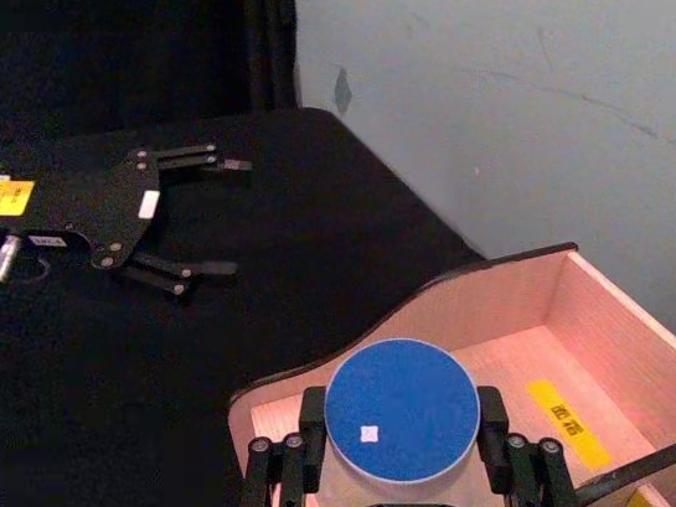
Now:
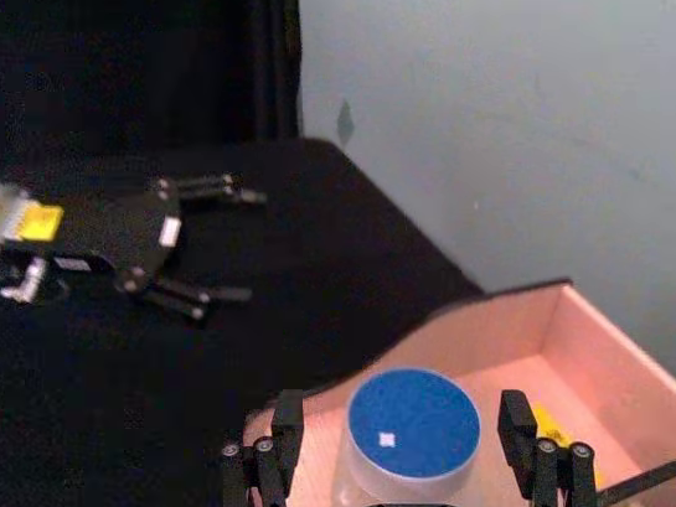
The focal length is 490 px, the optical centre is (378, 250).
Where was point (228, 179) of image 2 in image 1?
[210, 147]
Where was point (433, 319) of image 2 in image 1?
[427, 289]
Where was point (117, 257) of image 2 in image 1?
[93, 232]
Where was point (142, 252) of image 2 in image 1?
[119, 227]
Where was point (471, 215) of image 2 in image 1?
[473, 181]
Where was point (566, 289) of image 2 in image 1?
[571, 255]
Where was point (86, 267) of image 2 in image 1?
[62, 244]
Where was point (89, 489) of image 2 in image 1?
[78, 472]
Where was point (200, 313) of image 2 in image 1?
[182, 288]
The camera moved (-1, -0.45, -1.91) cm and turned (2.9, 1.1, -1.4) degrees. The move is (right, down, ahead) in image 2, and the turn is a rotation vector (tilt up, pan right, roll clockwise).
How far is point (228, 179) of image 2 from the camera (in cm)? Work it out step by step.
Match in image 1: (210, 147)
Lens distortion: small
Without the rotation = (210, 147) rotated by (-2.9, -1.1, 1.4) degrees = (203, 168)
Disparity in x = 203 - 228 = -25 px
Pixels from centre = 203 - 378 = -175 px
Depth = (focal length * move right - pixels from centre * move ahead) / disparity = (490 * (-1) - (-175) * (-1.91)) / (-25) = (-490 - 334.25) / (-25) = -824.25 / (-25) = 33.0 cm
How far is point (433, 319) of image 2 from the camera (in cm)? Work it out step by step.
Match in image 1: (427, 289)
Lens distortion: small
Without the rotation = (427, 289) rotated by (-2.9, -1.1, 1.4) degrees = (416, 315)
Disparity in x = 416 - 433 = -17 px
Pixels from centre = 416 - 378 = 38 px
Depth = (focal length * move right - pixels from centre * move ahead) / disparity = (490 * (-1) - 38 * (-1.91)) / (-17) = (-490 - (-72.58)) / (-17) = -417.42 / (-17) = 24.6 cm
